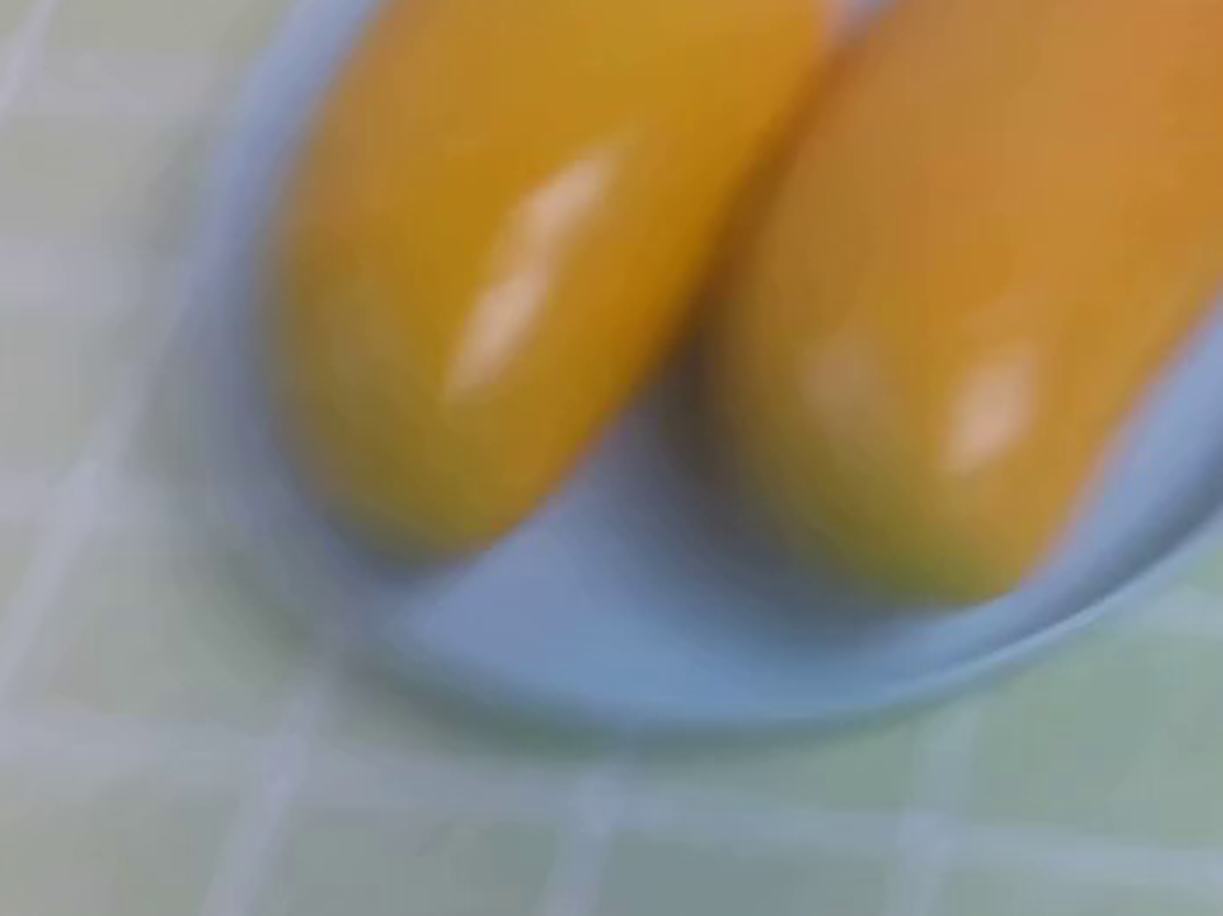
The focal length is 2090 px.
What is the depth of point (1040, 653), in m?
0.288
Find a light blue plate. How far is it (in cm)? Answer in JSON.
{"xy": [639, 607], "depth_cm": 31.2}
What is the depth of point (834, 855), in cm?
29.3
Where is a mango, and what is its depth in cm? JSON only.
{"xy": [527, 154], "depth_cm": 29.0}
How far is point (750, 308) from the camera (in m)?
0.287
